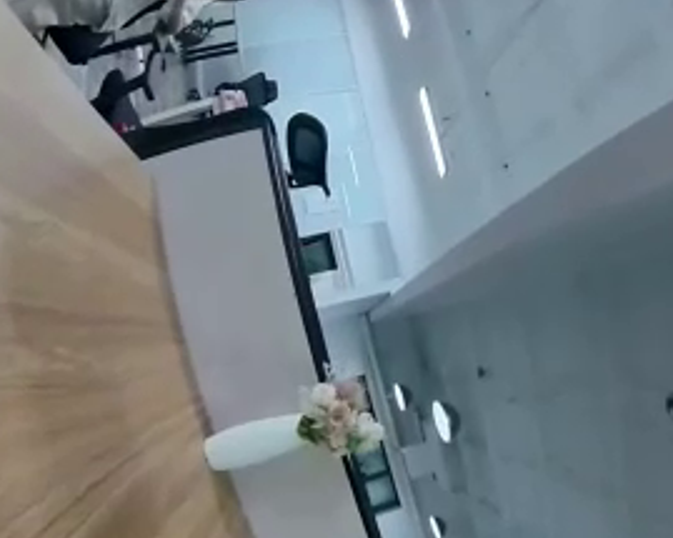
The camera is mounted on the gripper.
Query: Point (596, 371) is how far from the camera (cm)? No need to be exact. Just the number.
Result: 292
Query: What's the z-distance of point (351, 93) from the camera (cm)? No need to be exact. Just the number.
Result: 584
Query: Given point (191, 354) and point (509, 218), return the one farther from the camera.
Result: point (509, 218)
